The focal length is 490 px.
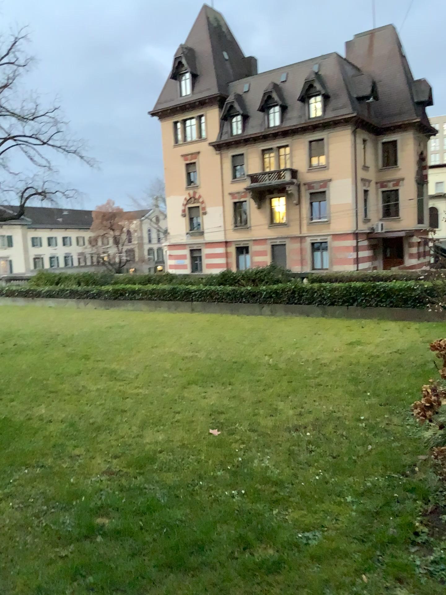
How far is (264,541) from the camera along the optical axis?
2.54 meters

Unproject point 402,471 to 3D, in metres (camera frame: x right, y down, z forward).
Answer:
(1.15, 1.16, 3.17)

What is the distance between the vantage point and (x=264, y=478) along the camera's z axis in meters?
3.24

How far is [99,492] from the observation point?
3.20 metres

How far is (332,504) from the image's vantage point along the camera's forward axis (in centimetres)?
283

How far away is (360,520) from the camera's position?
2.65 m

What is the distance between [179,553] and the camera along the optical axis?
8.21 feet

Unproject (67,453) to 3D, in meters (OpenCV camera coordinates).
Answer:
(-1.22, 1.27, 3.89)

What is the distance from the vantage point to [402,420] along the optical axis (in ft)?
13.3

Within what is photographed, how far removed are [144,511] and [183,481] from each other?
0.41 m

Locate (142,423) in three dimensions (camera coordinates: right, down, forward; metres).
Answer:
(-0.72, 1.19, 4.45)

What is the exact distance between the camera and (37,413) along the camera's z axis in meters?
4.87

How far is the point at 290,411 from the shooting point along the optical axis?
4488 mm

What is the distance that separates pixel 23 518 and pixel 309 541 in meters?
1.69
